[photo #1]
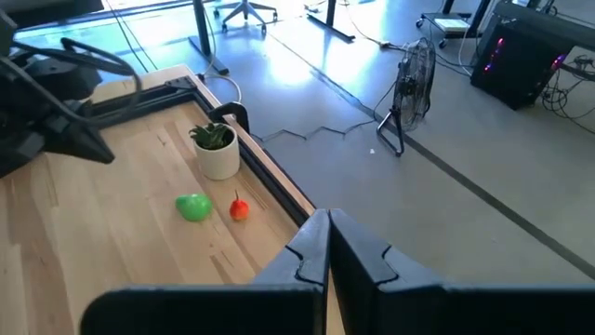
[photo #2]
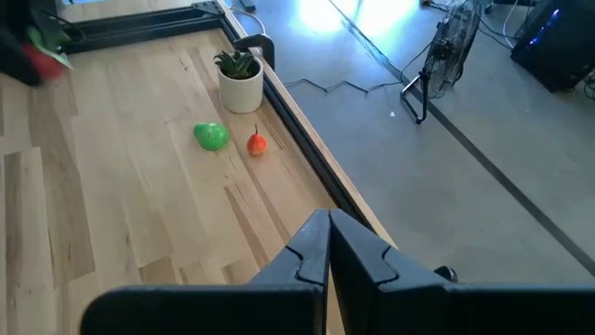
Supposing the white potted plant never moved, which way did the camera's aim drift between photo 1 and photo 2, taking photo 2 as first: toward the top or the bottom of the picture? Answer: The top
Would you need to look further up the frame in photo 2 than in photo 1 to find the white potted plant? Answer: Yes
